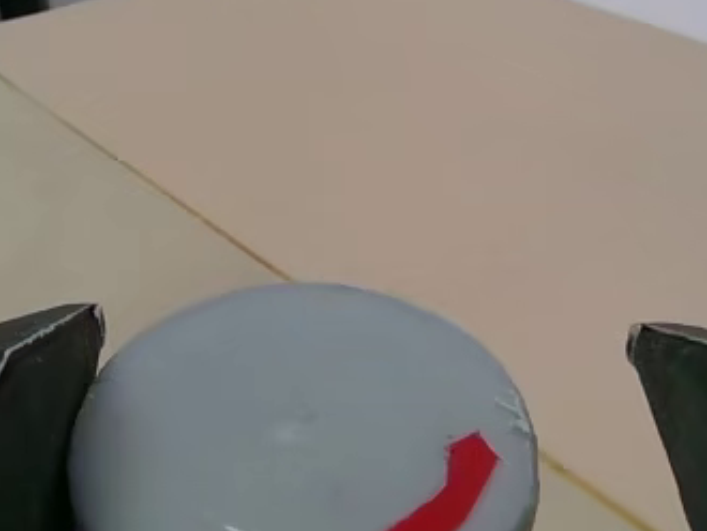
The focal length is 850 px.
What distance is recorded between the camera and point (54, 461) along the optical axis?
7.9cm

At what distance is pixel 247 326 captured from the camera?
0.301 feet

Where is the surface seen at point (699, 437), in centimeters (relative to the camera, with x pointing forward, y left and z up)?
(8.6, -3.4, -1.7)

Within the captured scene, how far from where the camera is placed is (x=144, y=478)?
76 mm

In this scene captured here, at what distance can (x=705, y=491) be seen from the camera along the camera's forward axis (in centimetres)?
8.6

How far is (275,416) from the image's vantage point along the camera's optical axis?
0.265 feet

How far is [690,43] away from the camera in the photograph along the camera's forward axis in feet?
2.075

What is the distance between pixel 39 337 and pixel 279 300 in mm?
27

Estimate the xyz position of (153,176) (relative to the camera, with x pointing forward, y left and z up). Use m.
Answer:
(0.441, 0.106, 0.047)

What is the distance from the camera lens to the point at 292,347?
0.089 metres

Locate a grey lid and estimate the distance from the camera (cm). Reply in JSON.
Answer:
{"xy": [305, 489], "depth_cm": 7.4}

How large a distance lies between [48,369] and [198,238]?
325 mm

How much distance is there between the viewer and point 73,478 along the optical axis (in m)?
0.079
